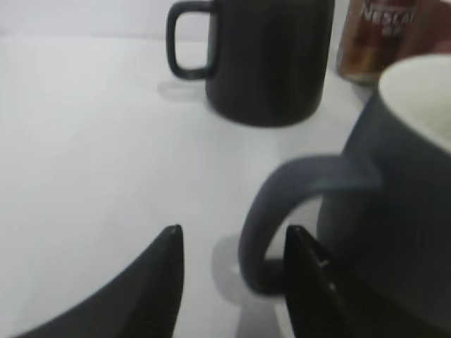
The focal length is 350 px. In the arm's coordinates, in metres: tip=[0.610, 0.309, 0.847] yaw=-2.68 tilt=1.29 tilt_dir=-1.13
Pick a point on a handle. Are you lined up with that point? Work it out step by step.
Handle: at (303, 179)
Where the gripper would land if lowered straight down: (233, 259)
Error right in the image ≈ 0.017 m
Error up in the image ≈ 0.000 m
Image right, in the arm's axes = (cos(yaw), sin(yaw)) = (cos(-2.68), sin(-2.68)) = (-0.895, -0.445)
Image up, in the arm's axes = (-sin(yaw), cos(yaw)) = (0.445, -0.895)
Move = error right * image right + error up * image up = 0.017 * (-0.895, -0.445) + 0.000 * (0.445, -0.895) = (-0.015, -0.008) m
Target = tip + move = (0.610, 0.309) + (-0.015, -0.008) = (0.595, 0.301) m
Distance to move = sqrt((-0.015)^2 + (-0.008)^2) = 0.017 m
Lined up (within 0.02 m)? 0.017 < 0.02, so yes
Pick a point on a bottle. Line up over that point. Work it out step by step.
Bottle: at (376, 24)
Where the gripper would land if lowered straight down: (233, 259)
Error right in the image ≈ 0.117 m
Error up in the image ≈ 0.218 m
Image right, in the arm's axes = (cos(yaw), sin(yaw)) = (cos(-2.68), sin(-2.68)) = (-0.895, -0.445)
Image up, in the arm's axes = (-sin(yaw), cos(yaw)) = (0.445, -0.895)
Move = error right * image right + error up * image up = 0.117 * (-0.895, -0.445) + 0.218 * (0.445, -0.895) = (-0.008, -0.247) m
Target = tip + move = (0.610, 0.309) + (-0.008, -0.247) = (0.602, 0.062) m
Distance to move = sqrt((-0.008)^2 + (-0.247)^2) = 0.247 m
Lined up before moving (within 0.02 m)? 0.247 >= 0.02, so no
